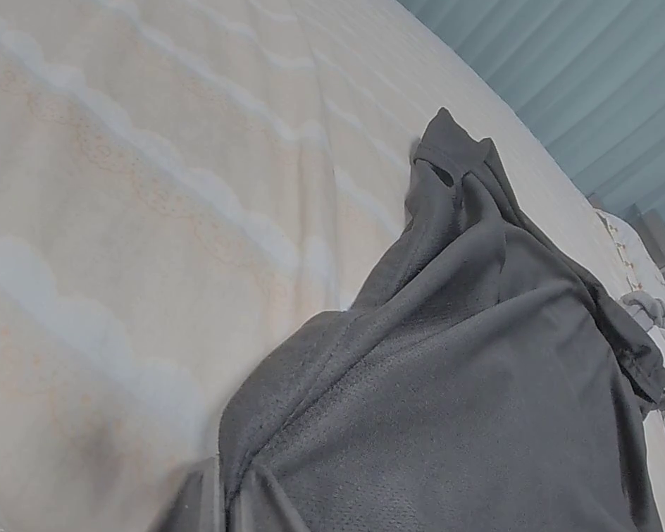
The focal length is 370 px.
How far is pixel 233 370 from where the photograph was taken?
10.9 cm

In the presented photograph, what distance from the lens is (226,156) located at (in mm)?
154

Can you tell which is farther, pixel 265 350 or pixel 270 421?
pixel 265 350

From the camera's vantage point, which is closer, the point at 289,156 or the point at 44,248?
the point at 44,248

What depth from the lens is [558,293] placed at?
0.324 m

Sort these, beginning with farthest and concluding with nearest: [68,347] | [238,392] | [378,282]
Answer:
1. [378,282]
2. [238,392]
3. [68,347]

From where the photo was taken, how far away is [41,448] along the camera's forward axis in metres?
0.067

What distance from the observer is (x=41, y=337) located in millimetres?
76

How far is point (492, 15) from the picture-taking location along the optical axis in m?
1.300

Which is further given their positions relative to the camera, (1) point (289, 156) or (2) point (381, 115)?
(2) point (381, 115)

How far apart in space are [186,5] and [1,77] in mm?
155

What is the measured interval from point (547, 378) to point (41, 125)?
0.313 metres

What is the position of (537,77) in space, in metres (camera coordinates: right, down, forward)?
(0.885, -0.762, 1.398)

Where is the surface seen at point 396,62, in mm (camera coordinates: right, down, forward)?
(94, -261, 453)

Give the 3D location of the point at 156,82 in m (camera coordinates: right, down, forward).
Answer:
(-0.079, -0.090, 0.149)

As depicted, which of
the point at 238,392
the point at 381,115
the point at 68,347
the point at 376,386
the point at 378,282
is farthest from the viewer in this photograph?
the point at 381,115

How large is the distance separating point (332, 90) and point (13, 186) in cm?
22.9

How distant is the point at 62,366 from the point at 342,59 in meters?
0.340

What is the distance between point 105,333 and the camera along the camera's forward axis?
8.7 centimetres

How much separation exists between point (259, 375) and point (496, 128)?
0.730m

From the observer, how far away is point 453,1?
130.5cm

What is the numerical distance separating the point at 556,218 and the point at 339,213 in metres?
0.582

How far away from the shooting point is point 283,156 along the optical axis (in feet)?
0.584
